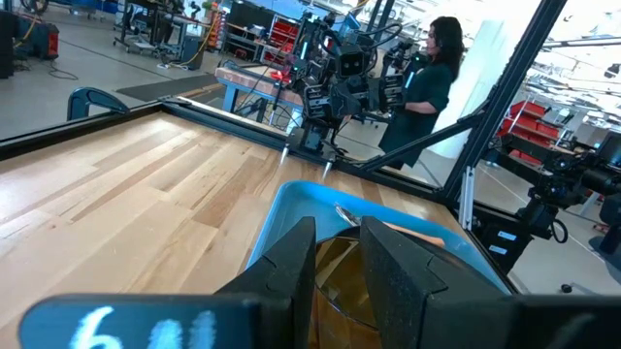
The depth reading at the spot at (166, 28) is 5.0 metres.
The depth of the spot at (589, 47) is 3.9 metres.
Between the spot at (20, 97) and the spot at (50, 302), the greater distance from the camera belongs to the spot at (20, 97).
